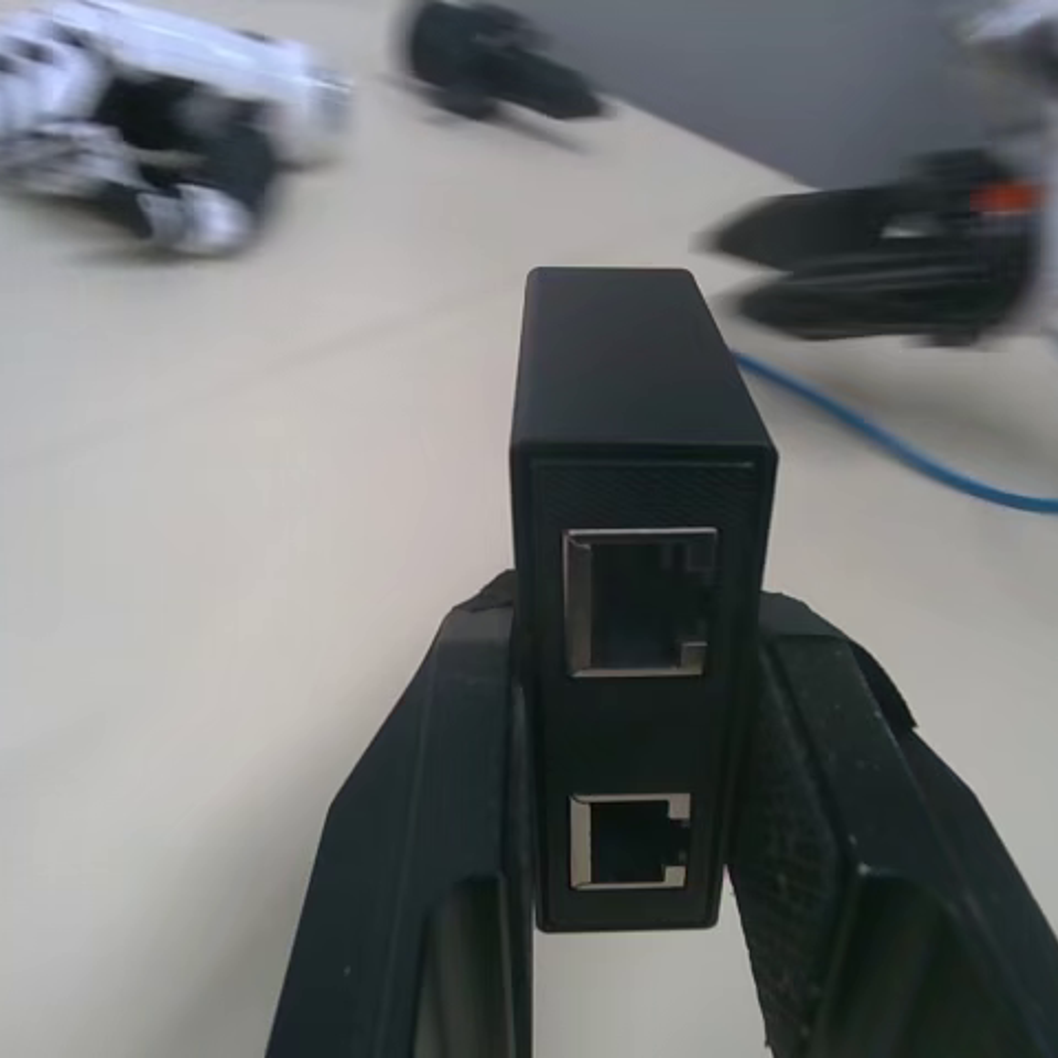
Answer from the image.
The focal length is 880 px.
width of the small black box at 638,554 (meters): 0.019
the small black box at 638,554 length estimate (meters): 0.073
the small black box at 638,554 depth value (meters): 0.071
